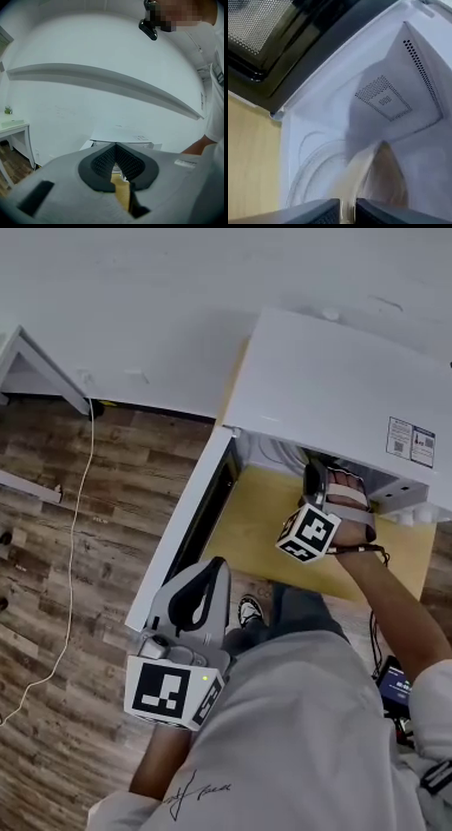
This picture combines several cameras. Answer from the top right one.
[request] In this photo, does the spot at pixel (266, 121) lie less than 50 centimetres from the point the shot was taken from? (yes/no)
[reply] yes
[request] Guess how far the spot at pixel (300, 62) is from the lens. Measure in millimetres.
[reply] Maybe 156 millimetres.
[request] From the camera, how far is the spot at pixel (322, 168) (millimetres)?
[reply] It's 189 millimetres away.
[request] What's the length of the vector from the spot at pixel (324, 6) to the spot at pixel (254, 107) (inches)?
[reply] Roughly 6.4 inches in a straight line.
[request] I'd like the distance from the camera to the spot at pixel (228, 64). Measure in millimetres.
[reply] The spot at pixel (228, 64) sits about 152 millimetres away.
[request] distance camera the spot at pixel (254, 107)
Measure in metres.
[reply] 0.199 metres or so.
